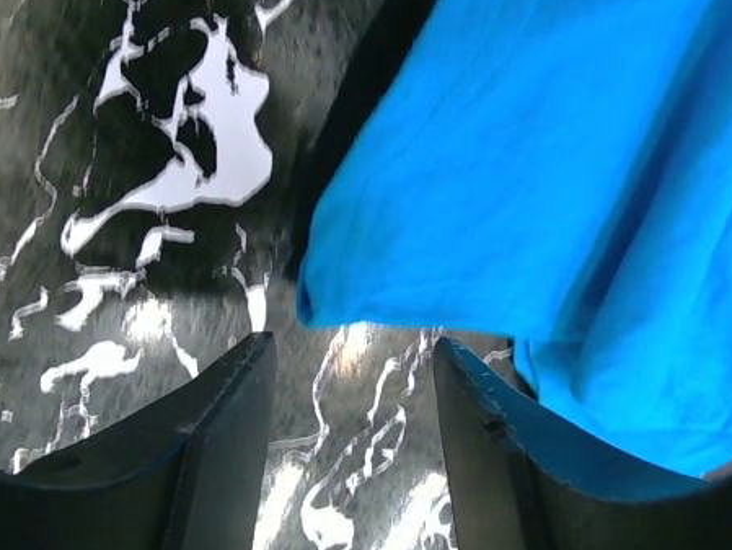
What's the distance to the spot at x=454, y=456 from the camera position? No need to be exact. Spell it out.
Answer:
thirteen centimetres
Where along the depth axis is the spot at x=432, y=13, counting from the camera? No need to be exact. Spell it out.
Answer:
thirteen centimetres
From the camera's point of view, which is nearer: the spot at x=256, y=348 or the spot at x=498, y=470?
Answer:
the spot at x=498, y=470
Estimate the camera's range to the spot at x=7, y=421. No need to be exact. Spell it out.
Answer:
fifteen centimetres
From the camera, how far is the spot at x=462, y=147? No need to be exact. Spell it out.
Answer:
sixteen centimetres
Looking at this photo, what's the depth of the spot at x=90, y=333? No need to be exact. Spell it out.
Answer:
fifteen centimetres
